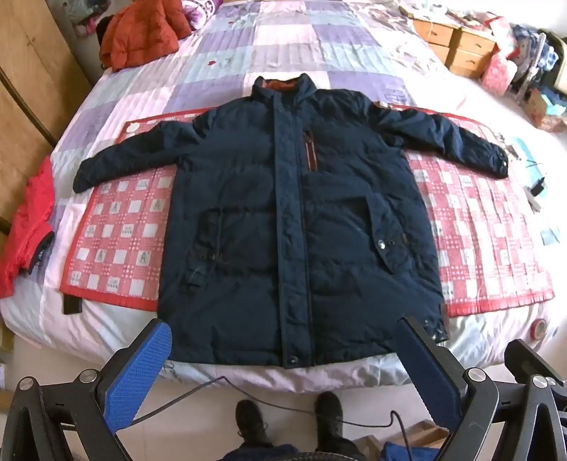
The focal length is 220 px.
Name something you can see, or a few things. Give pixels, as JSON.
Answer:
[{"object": "red checked mat", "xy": [120, 227]}, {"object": "red garment", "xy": [28, 227]}, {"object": "orange jacket", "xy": [141, 32]}, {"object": "large navy padded jacket", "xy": [293, 220]}]

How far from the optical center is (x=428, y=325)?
315mm

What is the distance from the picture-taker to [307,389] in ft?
1.150

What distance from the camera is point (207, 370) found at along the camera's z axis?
0.371 meters

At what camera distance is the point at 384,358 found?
32.8cm
